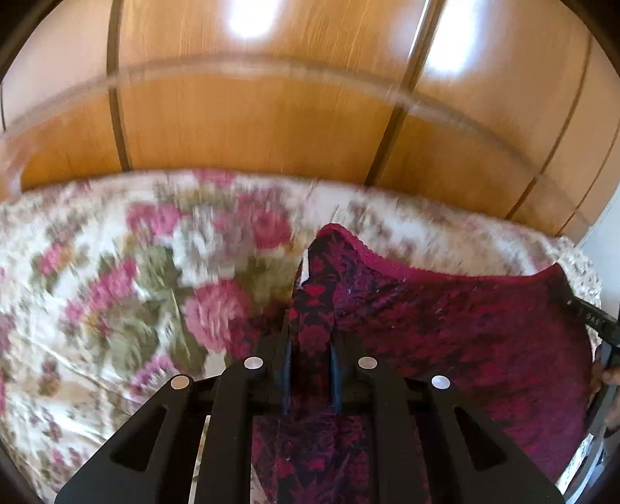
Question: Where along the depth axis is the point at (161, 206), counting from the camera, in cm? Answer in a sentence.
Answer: Relative to the camera, the point at (161, 206) sits at a depth of 20.3 centimeters.

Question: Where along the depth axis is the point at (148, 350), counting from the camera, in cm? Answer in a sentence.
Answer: Relative to the camera, the point at (148, 350) sits at a depth of 12.8 centimeters.

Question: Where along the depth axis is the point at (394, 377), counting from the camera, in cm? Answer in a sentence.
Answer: Relative to the camera, the point at (394, 377) sits at a depth of 6.7 centimeters.

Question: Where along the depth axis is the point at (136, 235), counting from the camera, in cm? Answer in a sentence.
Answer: Relative to the camera, the point at (136, 235) sits at a depth of 17.6 centimeters.

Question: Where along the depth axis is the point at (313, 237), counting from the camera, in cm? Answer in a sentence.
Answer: Relative to the camera, the point at (313, 237) sits at a depth of 21.7 centimeters.

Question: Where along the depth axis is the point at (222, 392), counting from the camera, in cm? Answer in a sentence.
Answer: Relative to the camera, the point at (222, 392) sits at a depth of 6.0 centimeters.

